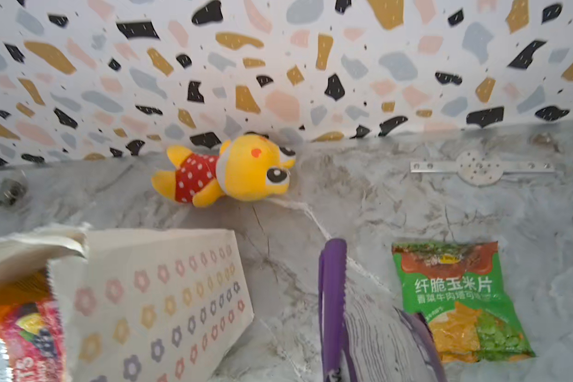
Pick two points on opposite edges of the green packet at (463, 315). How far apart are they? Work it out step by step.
True size ≈ 13.9 cm
Endpoints: (439, 242), (479, 360)
Size in pixels = √((479 - 439)² + (360 - 242)²) = 125 px
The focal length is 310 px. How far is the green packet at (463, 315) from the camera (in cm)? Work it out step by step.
Depth = focal length × true size / size in pixels = 310 × 13.9 / 125 = 34.5 cm
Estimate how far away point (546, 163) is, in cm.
44.9
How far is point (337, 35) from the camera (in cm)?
42.4
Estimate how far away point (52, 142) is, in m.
0.621
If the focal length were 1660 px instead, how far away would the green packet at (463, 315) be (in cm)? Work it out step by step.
Depth = focal length × true size / size in pixels = 1660 × 13.9 / 125 = 184.6 cm
